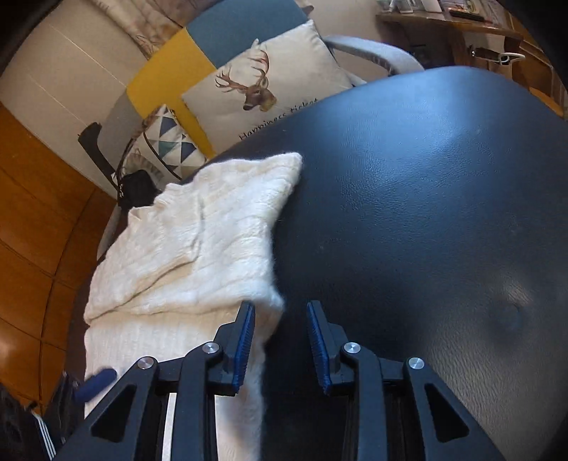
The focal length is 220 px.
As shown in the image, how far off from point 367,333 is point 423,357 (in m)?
0.037

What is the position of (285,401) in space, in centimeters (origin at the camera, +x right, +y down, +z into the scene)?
(0.3, 9.5, 10.9)

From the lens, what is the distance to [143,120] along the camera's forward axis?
0.649 meters

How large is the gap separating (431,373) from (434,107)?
241mm

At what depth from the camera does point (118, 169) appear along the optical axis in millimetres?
766

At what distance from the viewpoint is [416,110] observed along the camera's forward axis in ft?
0.525

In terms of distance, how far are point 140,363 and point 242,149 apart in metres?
0.297

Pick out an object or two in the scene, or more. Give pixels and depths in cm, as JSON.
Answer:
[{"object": "black handbag", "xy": [136, 187], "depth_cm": 68.7}, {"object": "deer-print cushion", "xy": [269, 82], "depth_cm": 50.7}, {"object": "dark padded table", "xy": [426, 212], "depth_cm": 12.0}, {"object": "triangle-print cushion", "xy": [170, 141], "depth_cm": 65.8}]

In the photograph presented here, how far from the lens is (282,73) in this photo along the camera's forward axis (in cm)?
49.0

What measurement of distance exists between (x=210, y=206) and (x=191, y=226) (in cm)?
2.8

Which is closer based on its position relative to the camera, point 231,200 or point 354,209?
point 354,209

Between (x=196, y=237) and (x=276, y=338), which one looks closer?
(x=276, y=338)

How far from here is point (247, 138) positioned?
1.001ft

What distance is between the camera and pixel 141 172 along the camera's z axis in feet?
2.314

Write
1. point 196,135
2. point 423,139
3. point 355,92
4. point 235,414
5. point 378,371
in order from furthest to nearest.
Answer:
point 196,135, point 355,92, point 423,139, point 235,414, point 378,371

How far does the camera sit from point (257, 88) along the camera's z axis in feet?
1.709

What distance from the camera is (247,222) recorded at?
163 millimetres

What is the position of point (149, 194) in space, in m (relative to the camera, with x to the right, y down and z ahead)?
(-0.511, -0.210, 0.730)
